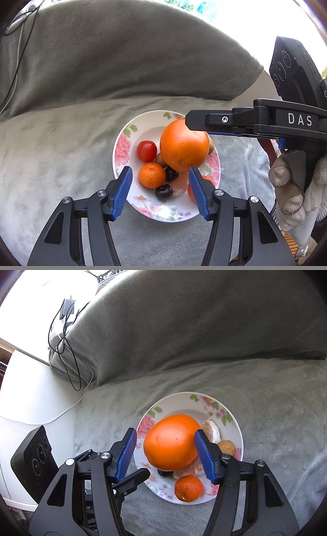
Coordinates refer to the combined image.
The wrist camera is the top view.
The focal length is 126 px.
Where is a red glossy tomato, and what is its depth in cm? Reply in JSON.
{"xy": [146, 151], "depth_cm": 17.6}
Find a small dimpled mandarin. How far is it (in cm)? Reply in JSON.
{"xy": [152, 175], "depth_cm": 15.6}
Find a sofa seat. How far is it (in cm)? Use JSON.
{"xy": [61, 153], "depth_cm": 14.9}
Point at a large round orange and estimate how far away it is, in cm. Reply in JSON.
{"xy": [184, 146], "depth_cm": 14.4}
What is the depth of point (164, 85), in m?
0.27
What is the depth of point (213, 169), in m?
0.20
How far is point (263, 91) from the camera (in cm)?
41.0
